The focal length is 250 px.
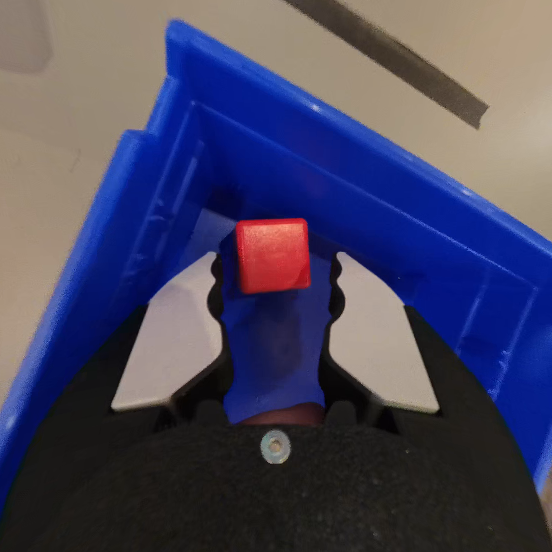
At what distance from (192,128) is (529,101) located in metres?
0.32

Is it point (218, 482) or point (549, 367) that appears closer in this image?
point (218, 482)

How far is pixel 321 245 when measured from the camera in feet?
0.63

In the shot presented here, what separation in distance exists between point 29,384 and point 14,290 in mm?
123

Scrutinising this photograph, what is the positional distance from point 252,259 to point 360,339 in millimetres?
76

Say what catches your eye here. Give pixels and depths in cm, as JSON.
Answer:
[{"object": "red cube", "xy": [272, 255], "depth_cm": 13.9}, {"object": "blue bin", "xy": [352, 181], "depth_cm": 11.2}]

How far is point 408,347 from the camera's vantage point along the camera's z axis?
0.07m

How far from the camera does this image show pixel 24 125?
14.9 cm

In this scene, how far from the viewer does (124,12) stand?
155 millimetres

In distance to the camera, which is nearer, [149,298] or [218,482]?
[218,482]

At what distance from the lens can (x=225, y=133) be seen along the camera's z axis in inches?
4.30

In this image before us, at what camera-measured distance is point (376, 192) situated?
11.3cm

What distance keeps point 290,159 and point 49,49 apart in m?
0.17

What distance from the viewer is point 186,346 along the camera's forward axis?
0.245 feet

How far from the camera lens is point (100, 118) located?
6.17 inches

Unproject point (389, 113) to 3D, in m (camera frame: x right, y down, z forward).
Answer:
(0.091, -0.131, 0.200)

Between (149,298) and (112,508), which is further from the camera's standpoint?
(149,298)

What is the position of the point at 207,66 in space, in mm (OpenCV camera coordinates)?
(-21, -65, 77)
